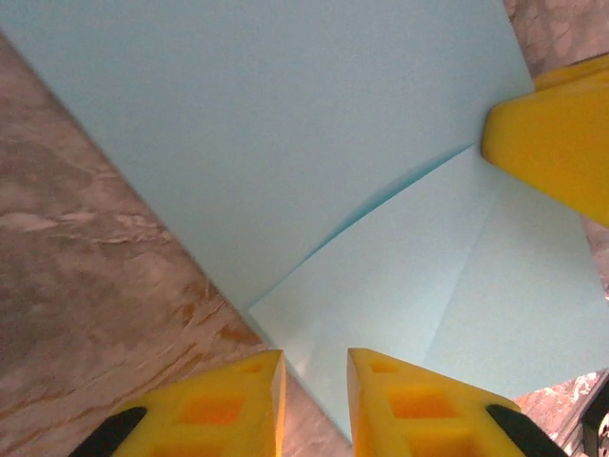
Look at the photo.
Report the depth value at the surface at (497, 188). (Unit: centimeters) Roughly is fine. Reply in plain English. Along the camera's viewing axis, the surface at (497, 188) is 13 cm out.
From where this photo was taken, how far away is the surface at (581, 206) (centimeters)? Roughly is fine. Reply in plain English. Measured from the camera, the surface at (581, 206) is 9 cm away.
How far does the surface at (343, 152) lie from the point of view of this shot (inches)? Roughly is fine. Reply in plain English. In camera coordinates, the surface at (343, 152) has a depth of 4 in.
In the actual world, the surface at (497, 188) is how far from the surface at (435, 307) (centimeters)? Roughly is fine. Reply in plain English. From the surface at (497, 188) to the surface at (435, 307) it is 5 cm.
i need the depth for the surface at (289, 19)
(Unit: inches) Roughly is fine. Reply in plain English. Along the camera's viewing axis, the surface at (289, 19) is 3 in out.
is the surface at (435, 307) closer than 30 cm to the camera yes
